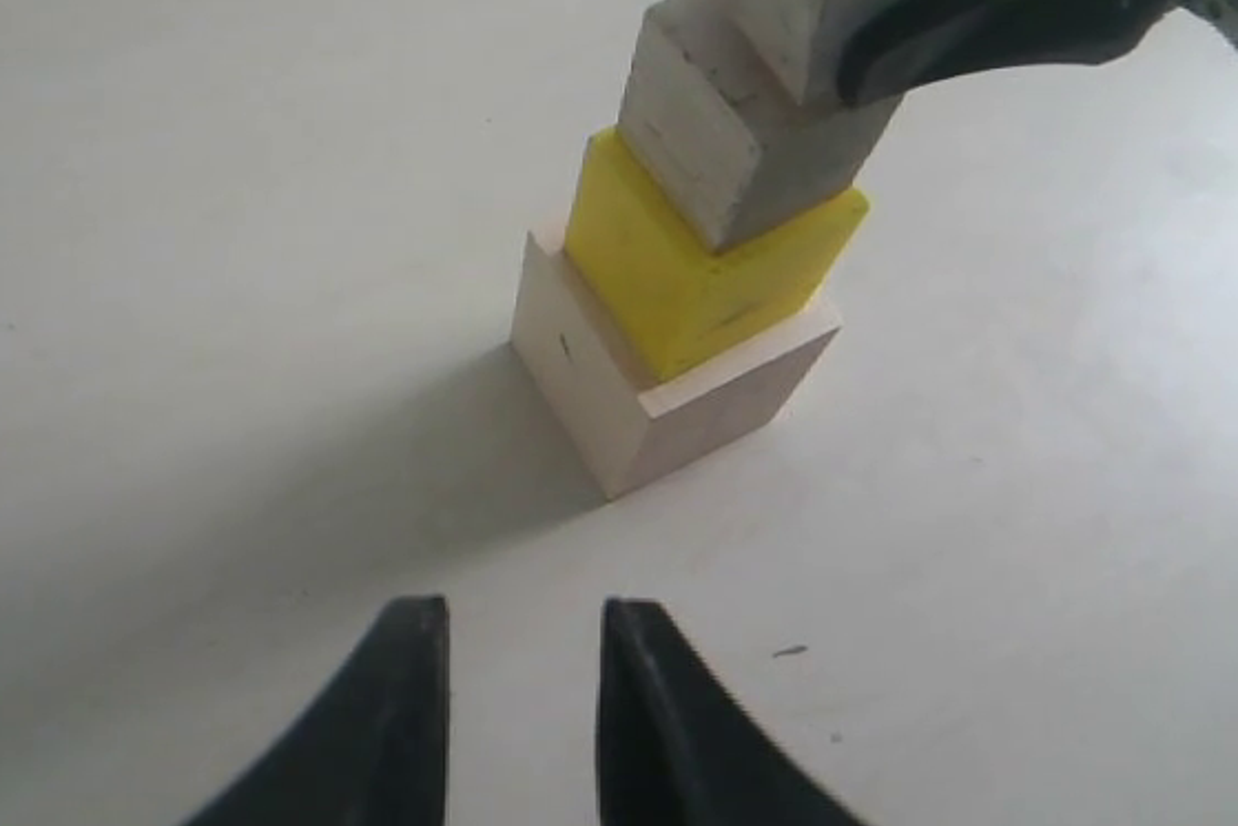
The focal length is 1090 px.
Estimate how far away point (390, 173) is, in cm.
48.0
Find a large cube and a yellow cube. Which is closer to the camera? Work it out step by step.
Large cube: at (743, 156), depth ≈ 26.7 cm
Yellow cube: at (685, 304), depth ≈ 31.3 cm
Compare the depths: 26.7 < 31.3
Closer: large cube
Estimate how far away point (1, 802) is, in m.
0.352
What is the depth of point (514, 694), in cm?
38.1
